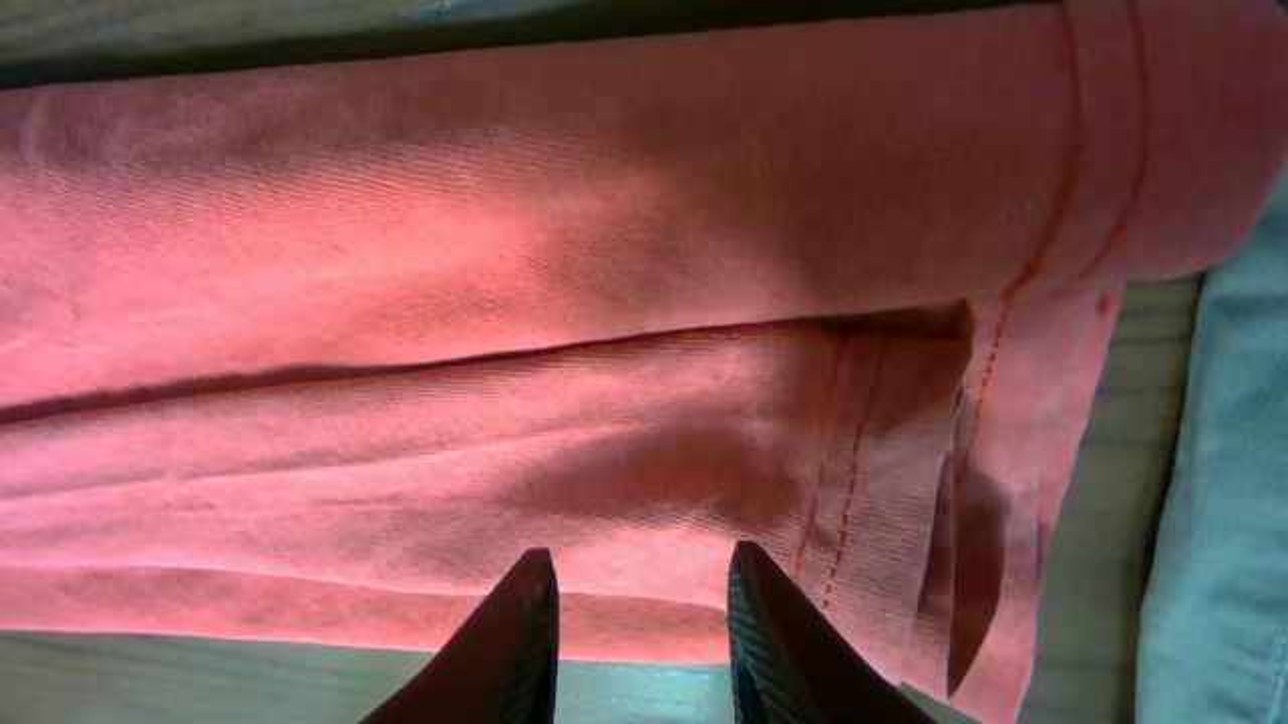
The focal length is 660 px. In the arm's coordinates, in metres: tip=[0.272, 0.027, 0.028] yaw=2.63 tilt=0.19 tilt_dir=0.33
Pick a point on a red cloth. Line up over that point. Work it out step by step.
Red cloth: at (504, 262)
Spot straight below the gripper: (655, 486)
Error right in the picture ≈ -0.024 m
Error up in the picture ≈ 0.039 m
Picture right, in the arm's axes = (cos(yaw), sin(yaw)) = (cos(2.63), sin(2.63)) = (-0.872, 0.490)
Picture up, in the arm's axes = (-sin(yaw), cos(yaw)) = (-0.490, -0.872)
Move = error right × picture right + error up × picture up = -0.024 × (-0.872, 0.490) + 0.039 × (-0.490, -0.872) = (0.002, -0.046) m
New position = tip + move = (0.272, 0.027) + (0.002, -0.046) = (0.274, -0.019) m
Distance to move = √(0.002² + (-0.046)²) = 0.046 m
Lined up before moving (within 0.02 m)? 0.046 ≥ 0.02, so no
